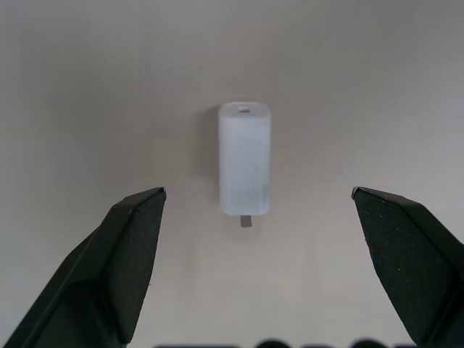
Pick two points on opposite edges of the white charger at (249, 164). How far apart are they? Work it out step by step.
Actual span ≈ 2.3 cm
Edge pixels: (219, 164), (270, 164)
Span in pixels = 270 - 219 = 51 px
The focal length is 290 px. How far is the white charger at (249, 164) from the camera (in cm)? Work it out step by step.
Distance = focal length * actual span / span in pixels = 290 * 2.3 / 51 = 13.1 cm
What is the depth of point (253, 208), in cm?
13.4
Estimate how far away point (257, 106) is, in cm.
14.5
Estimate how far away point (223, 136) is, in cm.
12.4
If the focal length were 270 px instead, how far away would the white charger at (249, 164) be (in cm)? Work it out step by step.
Distance = focal length * actual span / span in pixels = 270 * 2.3 / 51 = 12.2 cm
